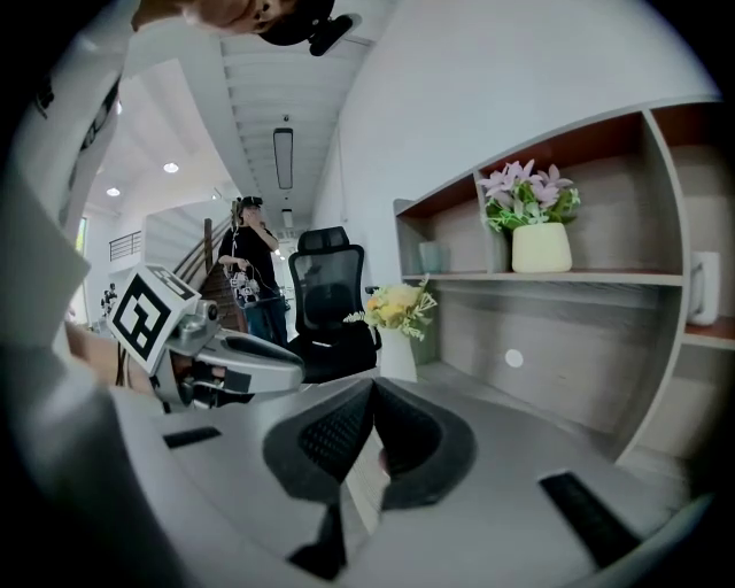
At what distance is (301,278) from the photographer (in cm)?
112.9

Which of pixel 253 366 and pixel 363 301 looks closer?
pixel 253 366

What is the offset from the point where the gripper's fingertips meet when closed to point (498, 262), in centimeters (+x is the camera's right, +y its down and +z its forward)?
(25.1, -11.2, 18.5)

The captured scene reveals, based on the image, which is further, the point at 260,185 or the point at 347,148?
the point at 260,185

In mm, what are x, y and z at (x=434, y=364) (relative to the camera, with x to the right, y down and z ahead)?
(232, 271, 605)

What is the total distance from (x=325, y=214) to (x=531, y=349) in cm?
253.8

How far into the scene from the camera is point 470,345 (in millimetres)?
497

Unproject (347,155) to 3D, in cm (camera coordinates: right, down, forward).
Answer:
(-21.9, -117.7, 125.6)

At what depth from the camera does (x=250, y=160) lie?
1787 millimetres

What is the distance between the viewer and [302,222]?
438.7 cm

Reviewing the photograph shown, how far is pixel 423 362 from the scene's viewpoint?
2.063 feet

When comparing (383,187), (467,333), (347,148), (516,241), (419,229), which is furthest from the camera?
(347,148)

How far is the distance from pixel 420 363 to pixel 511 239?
20.26 inches

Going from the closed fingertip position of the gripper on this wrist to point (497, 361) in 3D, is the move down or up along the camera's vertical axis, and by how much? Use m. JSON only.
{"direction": "down", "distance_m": 0.140}

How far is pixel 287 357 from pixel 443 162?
2.173 ft

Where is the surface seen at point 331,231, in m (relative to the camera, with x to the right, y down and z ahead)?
(-0.291, -0.429, 1.160)

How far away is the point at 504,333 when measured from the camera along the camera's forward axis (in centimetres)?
38.7

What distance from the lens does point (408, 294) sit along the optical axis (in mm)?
355

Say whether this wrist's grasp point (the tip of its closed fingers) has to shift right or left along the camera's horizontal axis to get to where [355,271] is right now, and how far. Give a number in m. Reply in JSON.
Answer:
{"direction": "left", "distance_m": 0.109}

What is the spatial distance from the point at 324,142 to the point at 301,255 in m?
1.812

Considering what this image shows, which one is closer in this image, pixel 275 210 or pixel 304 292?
pixel 304 292

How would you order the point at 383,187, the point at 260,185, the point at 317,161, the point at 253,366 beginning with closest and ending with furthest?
the point at 253,366, the point at 383,187, the point at 317,161, the point at 260,185

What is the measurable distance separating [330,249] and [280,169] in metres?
1.592

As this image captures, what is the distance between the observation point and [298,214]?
12.740 feet

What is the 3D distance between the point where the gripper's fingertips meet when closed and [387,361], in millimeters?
305

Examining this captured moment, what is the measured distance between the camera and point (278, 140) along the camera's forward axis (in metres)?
1.262

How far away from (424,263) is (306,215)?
4.369 meters
